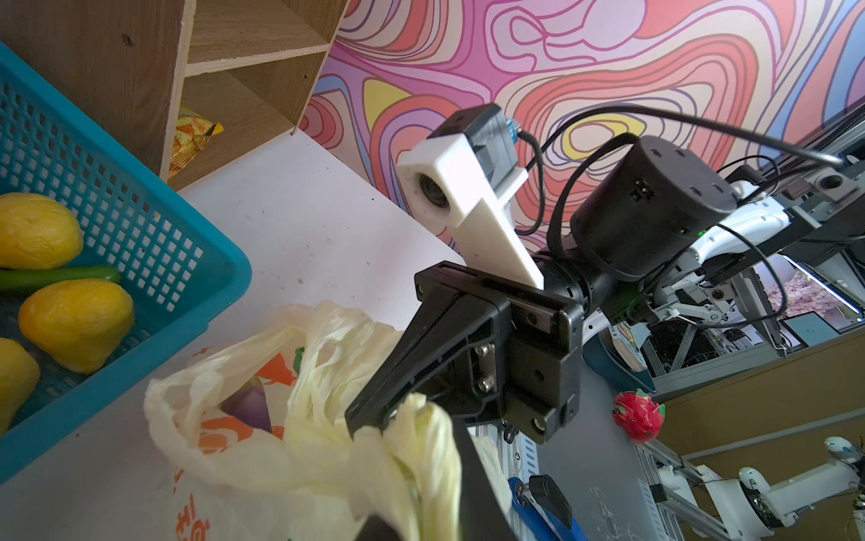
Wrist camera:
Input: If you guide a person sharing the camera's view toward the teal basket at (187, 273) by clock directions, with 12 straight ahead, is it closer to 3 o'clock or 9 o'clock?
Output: 9 o'clock
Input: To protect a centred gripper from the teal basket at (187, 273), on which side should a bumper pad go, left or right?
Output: left
